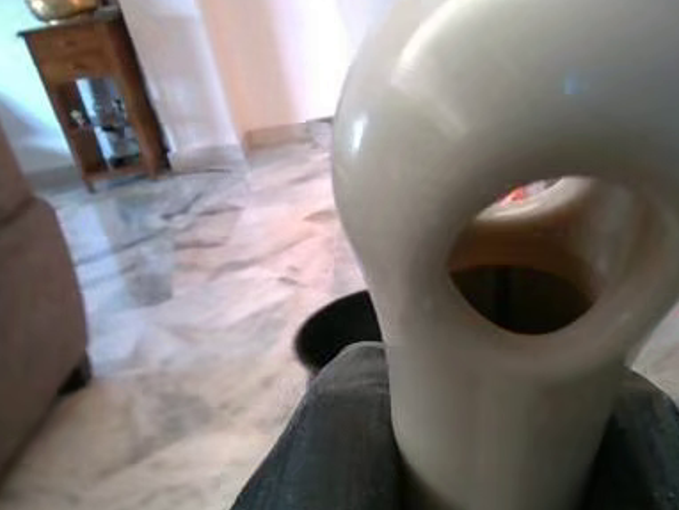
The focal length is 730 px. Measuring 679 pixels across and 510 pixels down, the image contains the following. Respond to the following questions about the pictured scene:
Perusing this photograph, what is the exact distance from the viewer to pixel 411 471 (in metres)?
0.07

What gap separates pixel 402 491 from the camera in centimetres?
7.0

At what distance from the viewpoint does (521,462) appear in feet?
0.20

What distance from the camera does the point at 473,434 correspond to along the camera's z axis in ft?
0.20

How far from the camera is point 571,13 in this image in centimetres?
7.2

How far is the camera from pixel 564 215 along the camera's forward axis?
0.07 m

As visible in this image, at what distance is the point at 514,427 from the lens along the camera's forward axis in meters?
0.06

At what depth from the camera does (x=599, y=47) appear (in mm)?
72
